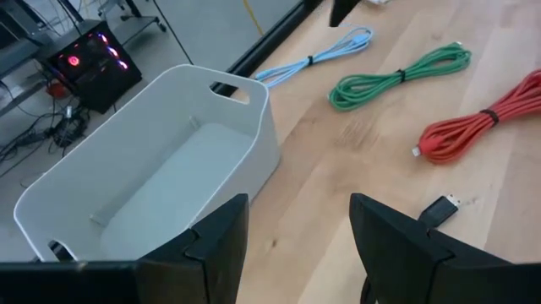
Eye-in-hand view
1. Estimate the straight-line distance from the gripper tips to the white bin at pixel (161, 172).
The distance separating the white bin at pixel (161, 172) from the fingertips is 241 millimeters.
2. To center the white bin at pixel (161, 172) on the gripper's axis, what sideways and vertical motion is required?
Aligning the claw with the white bin at pixel (161, 172) in the gripper's frame takes 137 millimeters left and 68 millimeters down.
